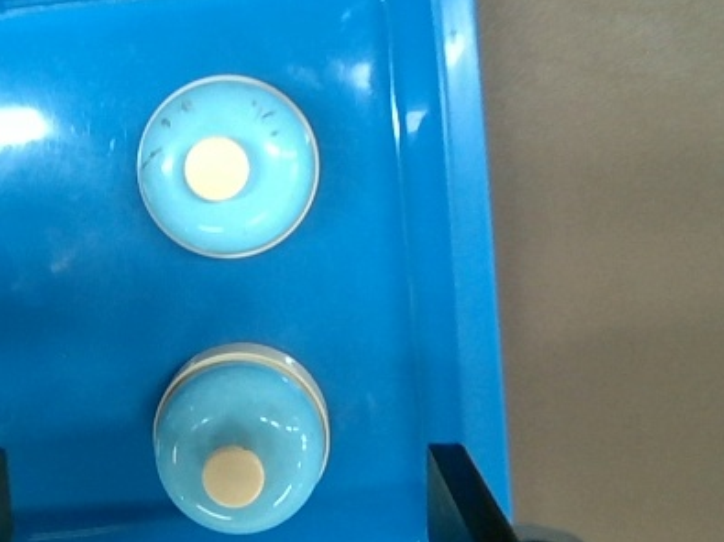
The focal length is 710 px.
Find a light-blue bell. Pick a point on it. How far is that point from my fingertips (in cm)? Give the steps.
Where the fingertips would meet: pixel (218, 458), depth ≈ 16.4 cm
Light-blue bell: pixel (241, 449), depth ≈ 22.5 cm
Forward = object depth - fingertip depth = 22.5 - 16.4 = 6.1 cm
Right of the fingertips ≈ 0.3 cm
Down from the fingertips ≈ 1.9 cm
Distance = sqrt(forward^2 + right^2 + down^2) = sqrt(6.1^2 + 0.3^2 + 1.9^2) = 6.4 cm
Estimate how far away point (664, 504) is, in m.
0.261
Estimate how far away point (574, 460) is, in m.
0.262
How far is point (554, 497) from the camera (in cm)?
26.3
